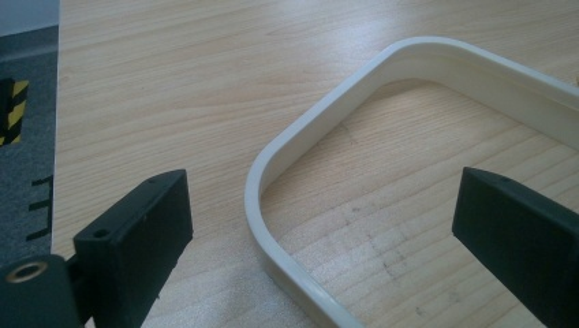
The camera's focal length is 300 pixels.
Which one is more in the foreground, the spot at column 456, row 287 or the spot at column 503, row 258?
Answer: spot at column 503, row 258
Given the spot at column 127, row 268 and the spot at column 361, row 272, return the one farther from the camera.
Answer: spot at column 361, row 272
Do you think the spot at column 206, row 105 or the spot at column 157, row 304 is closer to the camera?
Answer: spot at column 157, row 304
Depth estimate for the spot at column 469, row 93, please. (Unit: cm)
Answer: 19.9
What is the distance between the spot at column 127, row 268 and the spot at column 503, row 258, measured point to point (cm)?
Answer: 9.2
